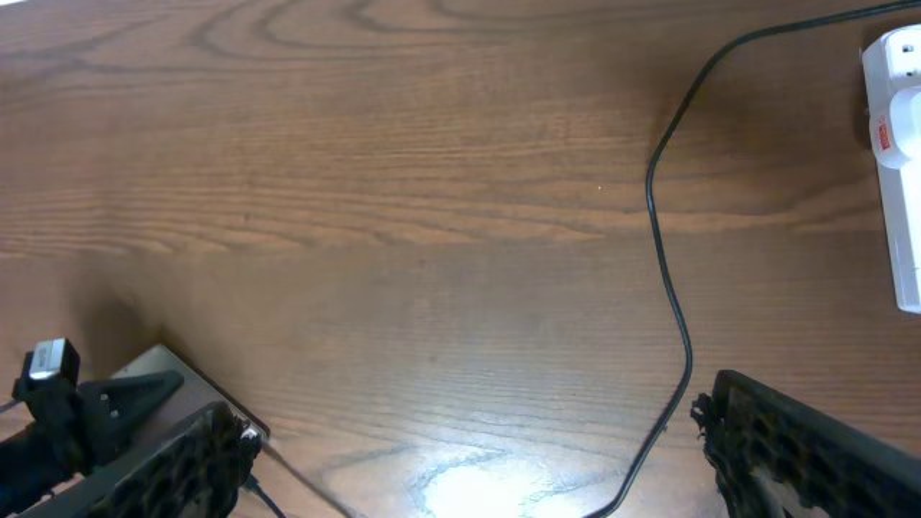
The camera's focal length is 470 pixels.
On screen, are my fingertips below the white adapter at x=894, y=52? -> Yes.
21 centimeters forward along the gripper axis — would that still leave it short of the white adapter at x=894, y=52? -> Yes.
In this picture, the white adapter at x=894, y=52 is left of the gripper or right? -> Right.
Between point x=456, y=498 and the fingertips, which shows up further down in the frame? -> Point x=456, y=498.
